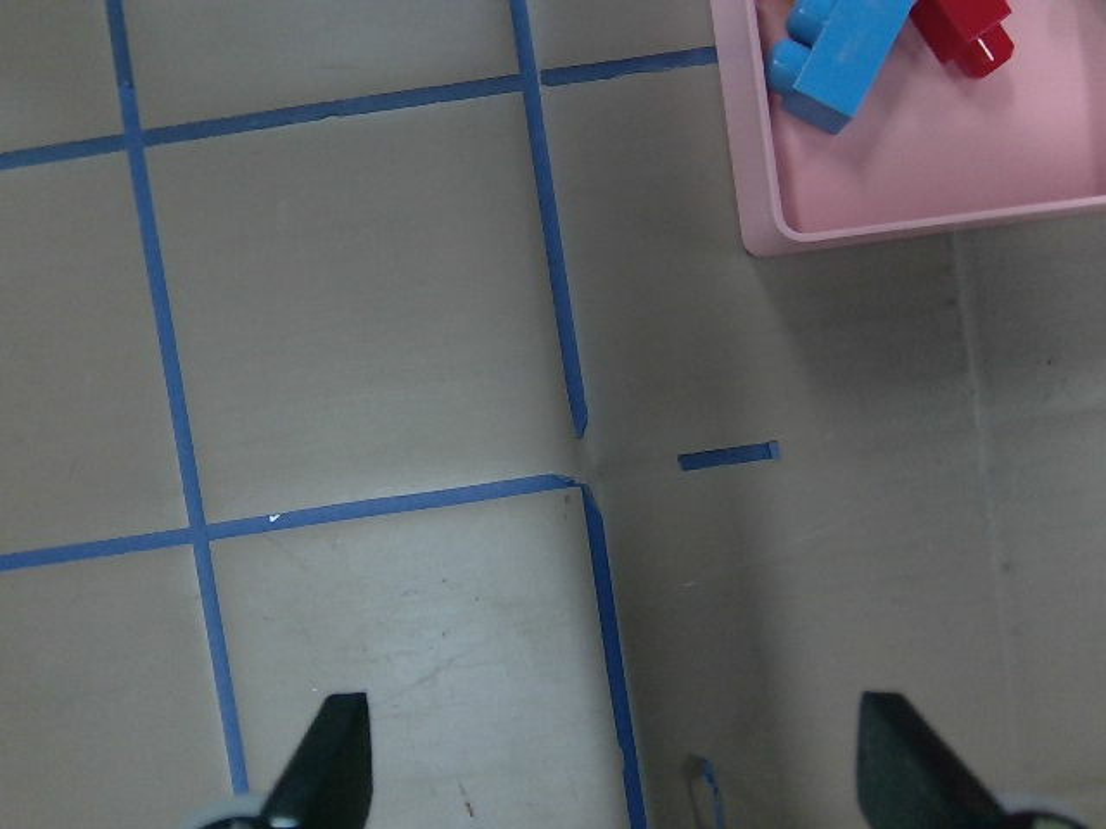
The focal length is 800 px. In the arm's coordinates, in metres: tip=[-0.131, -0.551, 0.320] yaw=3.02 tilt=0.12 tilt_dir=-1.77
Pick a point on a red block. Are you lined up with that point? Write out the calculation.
Red block: pixel (961, 30)
Going straight down, the gripper lands at: (578, 515)
Gap right in the image ≈ 0.216 m
Gap up in the image ≈ 0.268 m
Image right, in the arm's axes = (cos(yaw), sin(yaw)) = (cos(3.02), sin(3.02)) = (-0.993, 0.121)
Image up, in the arm's axes = (-sin(yaw), cos(yaw)) = (-0.121, -0.993)
Move = gap right × image right + gap up × image up = 0.216 × (-0.993, 0.121) + 0.268 × (-0.121, -0.993) = (-0.247, -0.240) m
Goal = tip + move = (-0.131, -0.551) + (-0.247, -0.240) = (-0.378, -0.791) m
Distance to move = √((-0.247)² + (-0.240)²) = 0.344 m
Lined up (within 0.02 m)? 0.344 ≥ 0.02, so no
